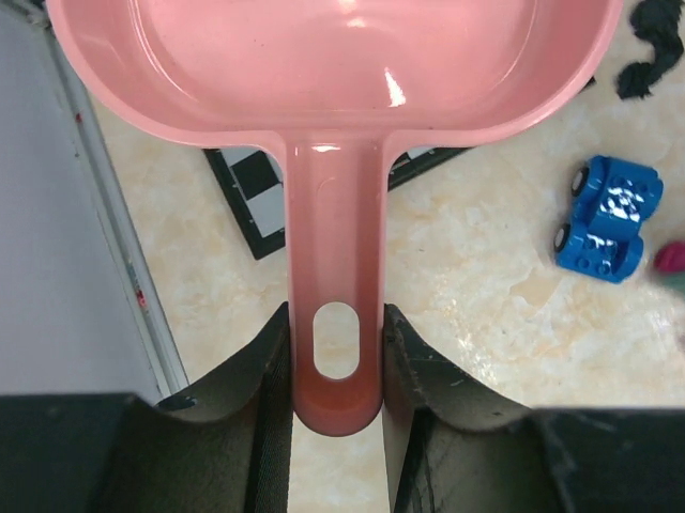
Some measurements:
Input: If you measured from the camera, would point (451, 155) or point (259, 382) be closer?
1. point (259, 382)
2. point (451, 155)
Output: 1
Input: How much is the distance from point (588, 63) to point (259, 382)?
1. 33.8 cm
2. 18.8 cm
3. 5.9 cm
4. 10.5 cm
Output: 4
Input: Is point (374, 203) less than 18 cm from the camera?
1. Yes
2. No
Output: 1
